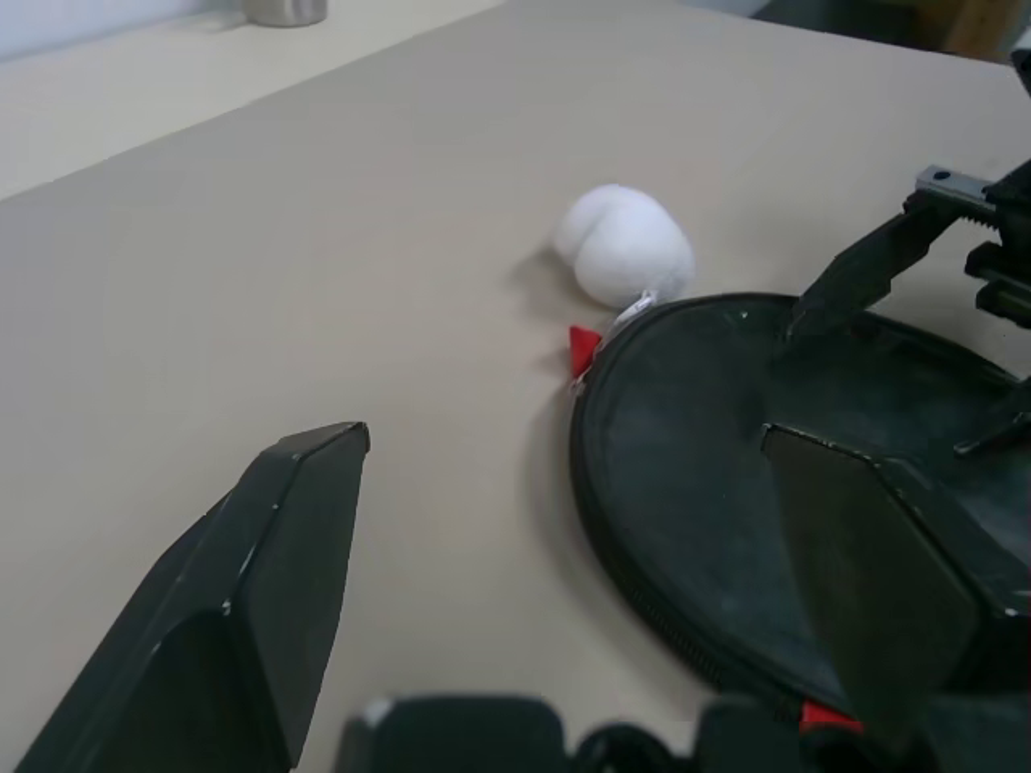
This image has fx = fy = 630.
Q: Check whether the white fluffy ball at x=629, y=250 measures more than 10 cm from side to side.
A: No.
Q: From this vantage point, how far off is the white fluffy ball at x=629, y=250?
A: Around 0.27 m.
